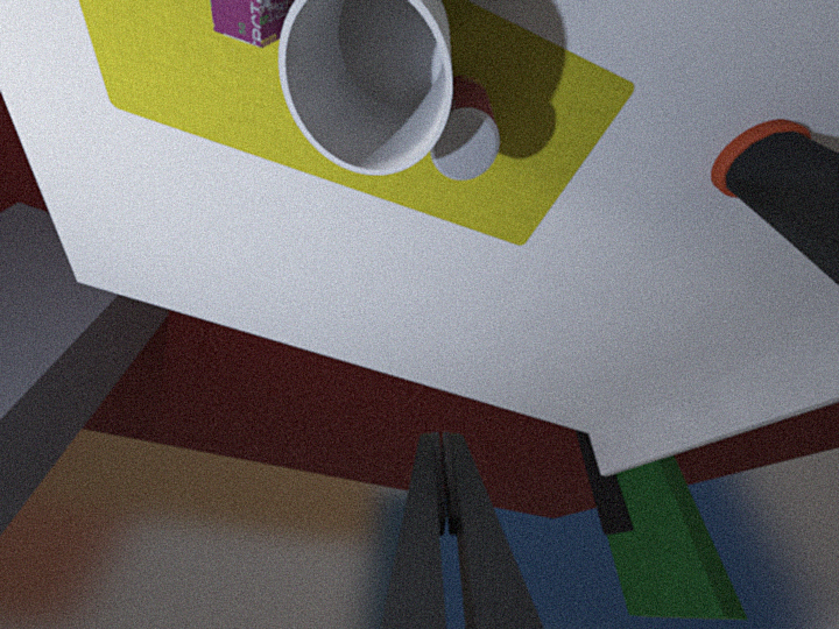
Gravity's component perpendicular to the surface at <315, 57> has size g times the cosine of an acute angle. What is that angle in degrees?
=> 90
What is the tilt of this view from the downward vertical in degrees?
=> 48
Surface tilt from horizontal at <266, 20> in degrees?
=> 89
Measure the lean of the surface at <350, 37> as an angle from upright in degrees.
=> 90
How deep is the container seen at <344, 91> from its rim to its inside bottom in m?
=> 0.173
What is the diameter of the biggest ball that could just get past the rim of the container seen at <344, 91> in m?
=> 0.114
